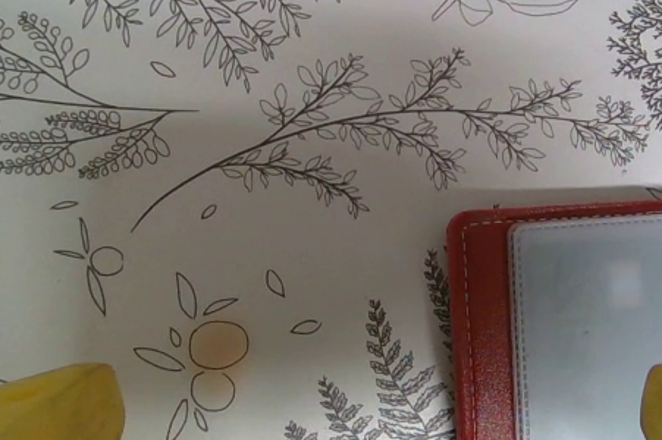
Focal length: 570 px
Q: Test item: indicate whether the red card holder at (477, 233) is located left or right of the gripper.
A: Right.
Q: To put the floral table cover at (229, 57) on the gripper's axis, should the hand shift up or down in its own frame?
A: Up.
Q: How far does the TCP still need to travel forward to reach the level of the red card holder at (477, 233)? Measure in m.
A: 0.04 metres.
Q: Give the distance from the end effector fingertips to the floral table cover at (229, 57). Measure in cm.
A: 8 centimetres.
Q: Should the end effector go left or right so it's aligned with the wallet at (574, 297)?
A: Right.
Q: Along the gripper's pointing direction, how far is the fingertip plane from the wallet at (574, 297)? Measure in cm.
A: 4 centimetres.
